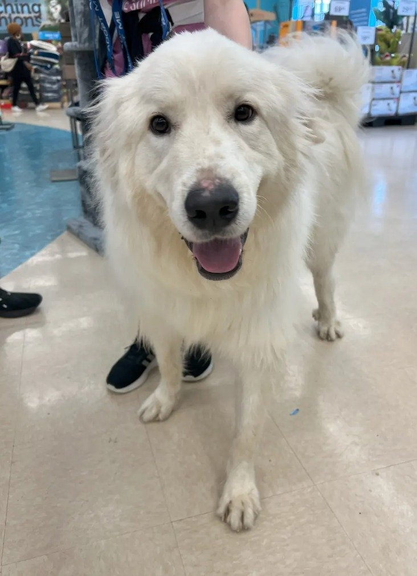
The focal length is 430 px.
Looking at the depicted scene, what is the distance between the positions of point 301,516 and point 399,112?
844cm

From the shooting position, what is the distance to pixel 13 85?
1111cm

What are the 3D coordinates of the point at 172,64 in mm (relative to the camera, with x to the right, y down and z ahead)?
(-82, -510, 981)

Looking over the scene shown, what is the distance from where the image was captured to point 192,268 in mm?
1143

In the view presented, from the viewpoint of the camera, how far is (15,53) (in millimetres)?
10680

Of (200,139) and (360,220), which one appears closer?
(200,139)

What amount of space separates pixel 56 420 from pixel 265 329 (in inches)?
35.5

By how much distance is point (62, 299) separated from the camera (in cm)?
237

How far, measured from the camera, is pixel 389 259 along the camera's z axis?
109 inches

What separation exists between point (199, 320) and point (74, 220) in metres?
2.41

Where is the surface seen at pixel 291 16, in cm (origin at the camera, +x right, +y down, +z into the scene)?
(136, -444, 705)

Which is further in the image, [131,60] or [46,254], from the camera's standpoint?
[46,254]

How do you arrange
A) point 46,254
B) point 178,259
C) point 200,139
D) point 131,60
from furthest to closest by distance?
point 46,254 → point 131,60 → point 178,259 → point 200,139

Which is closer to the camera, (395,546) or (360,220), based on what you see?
(395,546)

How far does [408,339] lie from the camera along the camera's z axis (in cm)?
200

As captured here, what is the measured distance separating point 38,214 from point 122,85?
2885 millimetres

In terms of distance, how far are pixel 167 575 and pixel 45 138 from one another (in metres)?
7.33

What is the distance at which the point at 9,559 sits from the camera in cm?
116

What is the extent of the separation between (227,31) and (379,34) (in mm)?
7976

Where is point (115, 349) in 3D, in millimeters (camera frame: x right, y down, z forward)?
(-431, 284, 1996)

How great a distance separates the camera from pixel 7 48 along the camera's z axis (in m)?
11.0

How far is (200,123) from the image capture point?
38.9 inches

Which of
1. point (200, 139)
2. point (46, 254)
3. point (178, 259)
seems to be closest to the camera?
point (200, 139)
